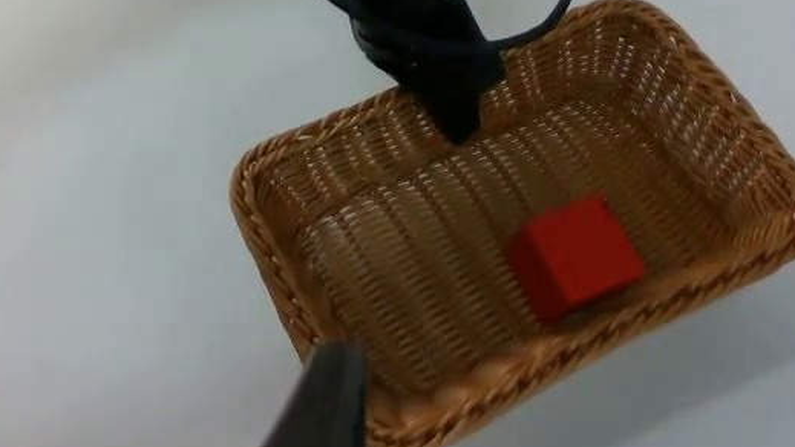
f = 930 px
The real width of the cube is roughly 6.7 cm.
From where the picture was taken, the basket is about 50.9 cm away.
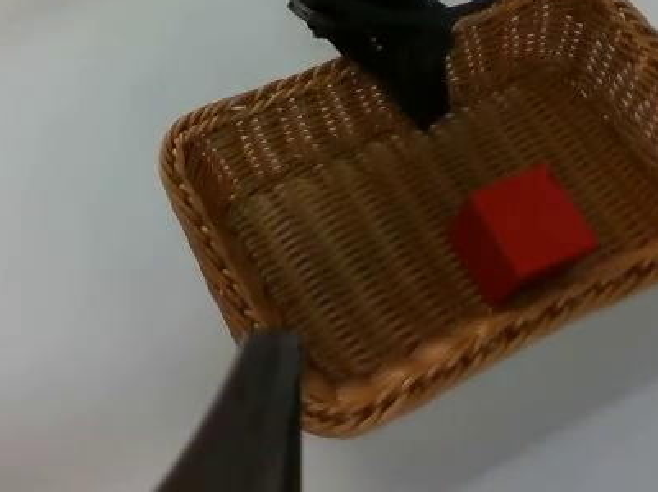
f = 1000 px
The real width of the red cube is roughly 6.6 cm.
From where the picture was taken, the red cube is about 50.4 cm away.
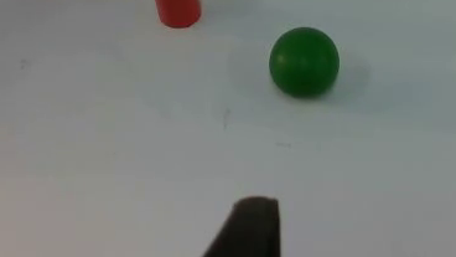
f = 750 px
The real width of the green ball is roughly 4.3 cm.
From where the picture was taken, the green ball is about 45.1 cm away.
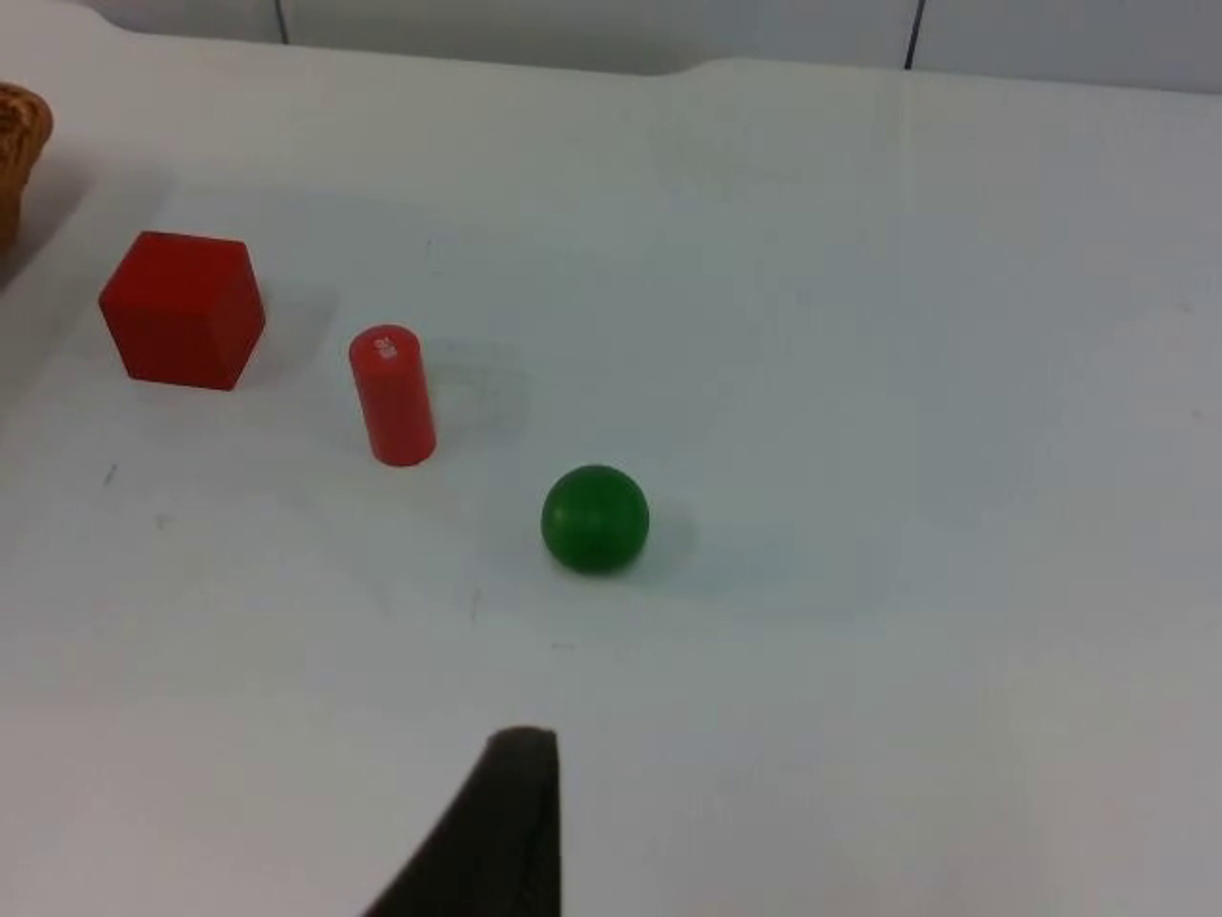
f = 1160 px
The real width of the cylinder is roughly 3.0 cm.
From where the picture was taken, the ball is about 45.1 cm away.
